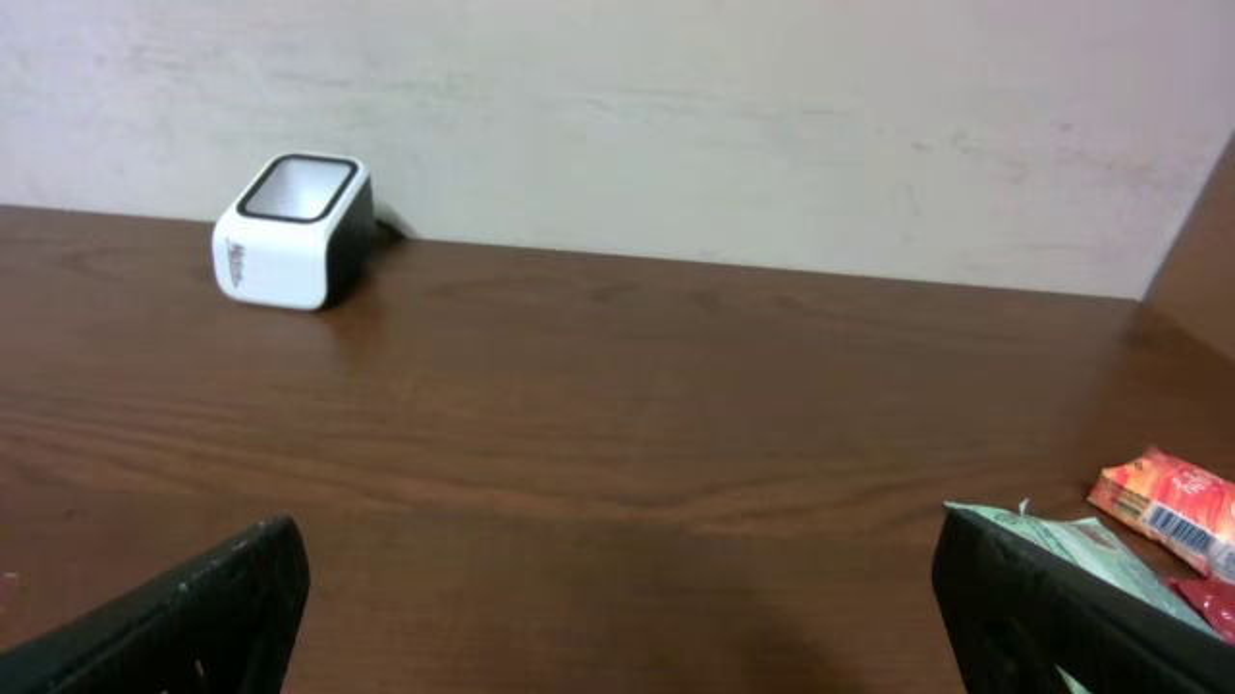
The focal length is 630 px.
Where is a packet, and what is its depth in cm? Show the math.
Pixel: (1164, 498)
Endpoints: (1158, 541), (1203, 471)
Size in the image = √((1203 − 1158)² + (541 − 471)²) = 83 px
Physical size ≈ 4.7 cm
Distance from the camera = focal length × physical size / size in the image = 630 × 4.7 / 83 = 35.7 cm
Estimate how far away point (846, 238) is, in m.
0.613
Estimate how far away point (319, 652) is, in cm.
25.2
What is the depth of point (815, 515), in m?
0.341
